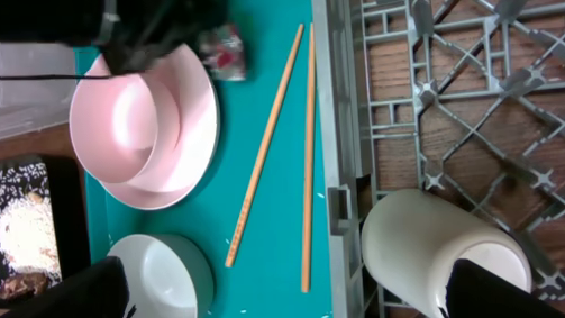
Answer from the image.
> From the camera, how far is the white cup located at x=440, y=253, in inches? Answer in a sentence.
The distance between the lens and the white cup located at x=440, y=253 is 7.2in.
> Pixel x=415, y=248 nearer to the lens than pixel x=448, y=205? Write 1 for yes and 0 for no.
1
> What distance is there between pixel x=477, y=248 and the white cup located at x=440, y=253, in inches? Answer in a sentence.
The distance from pixel x=477, y=248 to the white cup located at x=440, y=253 is 0.7in.
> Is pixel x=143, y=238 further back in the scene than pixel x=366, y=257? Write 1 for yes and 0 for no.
1
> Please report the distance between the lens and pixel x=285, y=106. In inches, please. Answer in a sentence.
The distance between the lens and pixel x=285, y=106 is 13.1in.
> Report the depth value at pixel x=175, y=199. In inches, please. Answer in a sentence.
The range from the camera to pixel x=175, y=199 is 14.5in.
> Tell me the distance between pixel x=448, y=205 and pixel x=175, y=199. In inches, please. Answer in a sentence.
Pixel x=448, y=205 and pixel x=175, y=199 are 9.9in apart.
